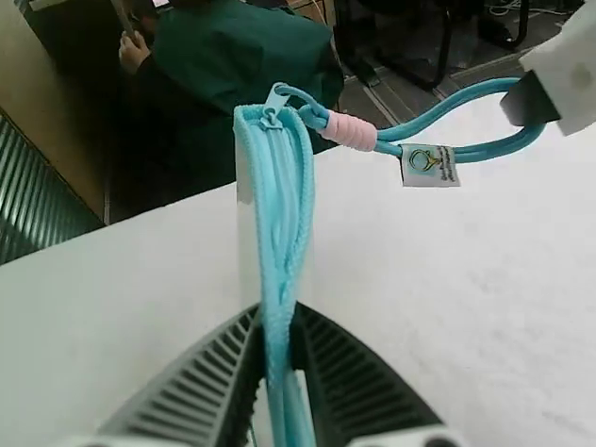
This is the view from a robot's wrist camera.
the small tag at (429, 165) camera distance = 0.25 meters
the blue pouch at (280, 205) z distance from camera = 0.14 meters
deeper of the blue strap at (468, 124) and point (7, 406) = the blue strap at (468, 124)
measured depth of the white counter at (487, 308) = 0.38 meters
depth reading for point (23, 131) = 1.03 meters
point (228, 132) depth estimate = 0.86 meters
